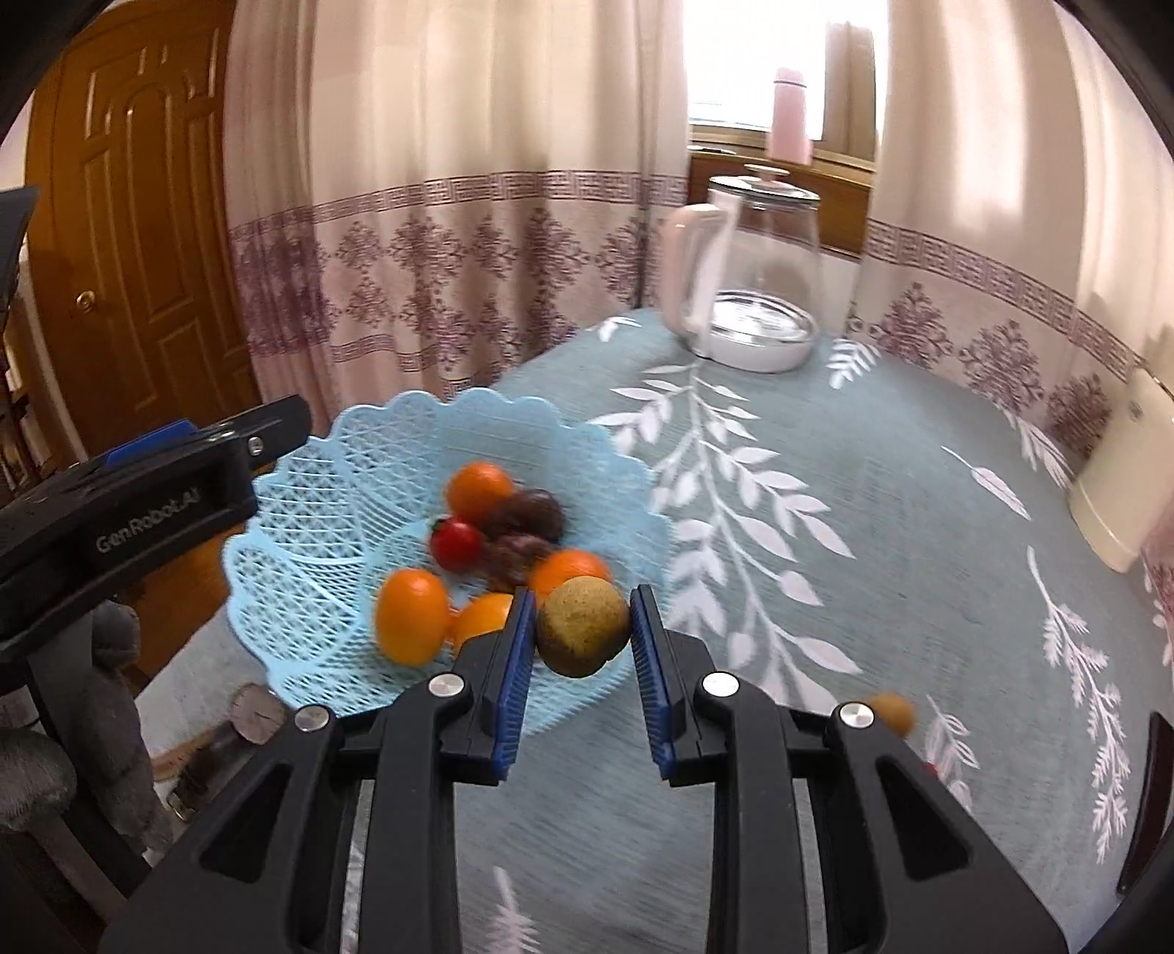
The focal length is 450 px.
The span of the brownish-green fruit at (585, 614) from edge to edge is 2.6 cm.
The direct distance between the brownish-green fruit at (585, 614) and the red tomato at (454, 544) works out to 13.2 cm.
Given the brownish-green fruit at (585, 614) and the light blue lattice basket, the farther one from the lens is the light blue lattice basket.
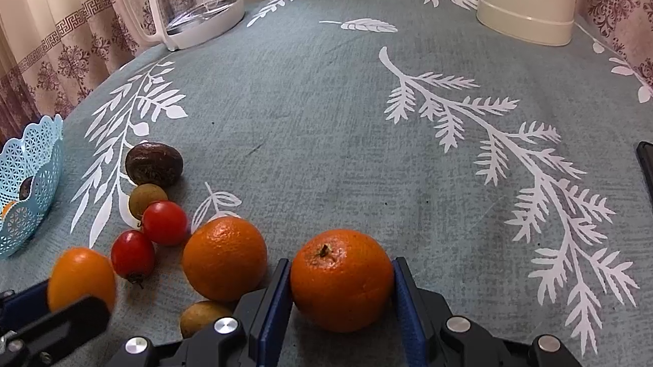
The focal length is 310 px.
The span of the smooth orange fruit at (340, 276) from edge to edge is 3.7 cm.
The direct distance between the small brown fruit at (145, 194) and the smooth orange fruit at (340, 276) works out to 14.0 cm.
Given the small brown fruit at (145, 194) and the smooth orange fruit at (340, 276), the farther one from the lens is the small brown fruit.
